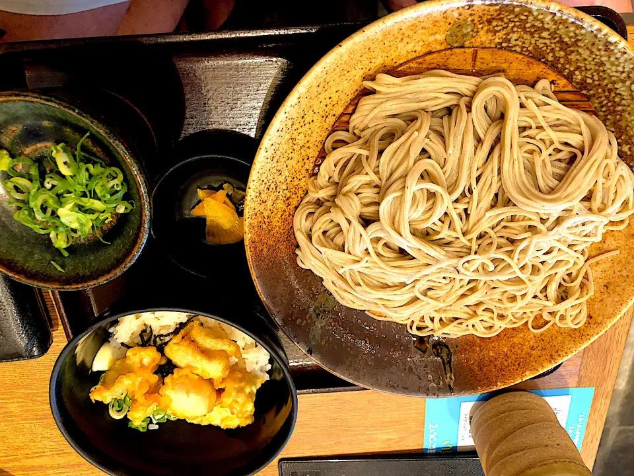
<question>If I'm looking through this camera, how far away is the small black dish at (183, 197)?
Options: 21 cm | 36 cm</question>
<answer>36 cm</answer>
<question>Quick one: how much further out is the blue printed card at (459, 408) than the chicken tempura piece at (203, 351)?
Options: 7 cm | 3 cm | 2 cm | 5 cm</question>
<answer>7 cm</answer>
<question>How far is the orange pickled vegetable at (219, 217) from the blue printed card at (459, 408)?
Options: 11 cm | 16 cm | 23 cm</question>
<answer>23 cm</answer>
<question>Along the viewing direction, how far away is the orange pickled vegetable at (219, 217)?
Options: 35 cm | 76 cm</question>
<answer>35 cm</answer>
